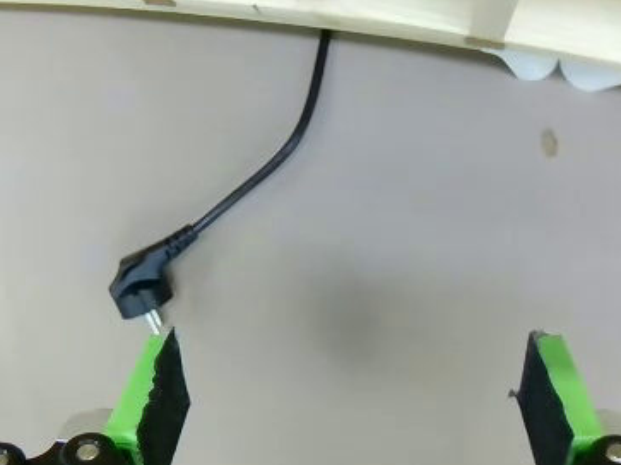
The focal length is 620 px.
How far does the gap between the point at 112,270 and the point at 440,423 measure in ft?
0.770

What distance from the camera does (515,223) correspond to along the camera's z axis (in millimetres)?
354

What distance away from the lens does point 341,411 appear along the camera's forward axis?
0.376m

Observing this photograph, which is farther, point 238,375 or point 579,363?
point 238,375

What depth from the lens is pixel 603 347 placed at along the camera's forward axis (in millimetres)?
345

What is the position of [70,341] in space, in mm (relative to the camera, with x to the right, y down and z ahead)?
(-168, 79, 412)

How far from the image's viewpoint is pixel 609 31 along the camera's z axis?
0.901 ft

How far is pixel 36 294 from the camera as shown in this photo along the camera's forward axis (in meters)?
0.418

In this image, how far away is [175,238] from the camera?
1.242 feet

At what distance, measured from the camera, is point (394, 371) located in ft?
1.213

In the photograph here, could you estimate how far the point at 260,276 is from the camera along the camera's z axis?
0.385 metres

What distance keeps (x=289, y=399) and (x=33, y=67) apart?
0.976ft

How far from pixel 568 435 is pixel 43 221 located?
39.6 centimetres

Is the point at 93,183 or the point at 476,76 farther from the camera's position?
the point at 93,183

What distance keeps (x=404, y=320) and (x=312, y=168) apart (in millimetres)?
108

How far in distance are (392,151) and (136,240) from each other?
17.7cm

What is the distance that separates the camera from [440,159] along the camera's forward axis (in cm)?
36.2

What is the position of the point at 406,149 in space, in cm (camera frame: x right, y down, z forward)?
(5.7, -4.9, 36.6)

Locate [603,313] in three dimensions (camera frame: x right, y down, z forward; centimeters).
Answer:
(17.5, 5.2, 34.5)

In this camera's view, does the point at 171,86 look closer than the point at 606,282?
No

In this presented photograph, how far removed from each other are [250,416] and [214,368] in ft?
0.126
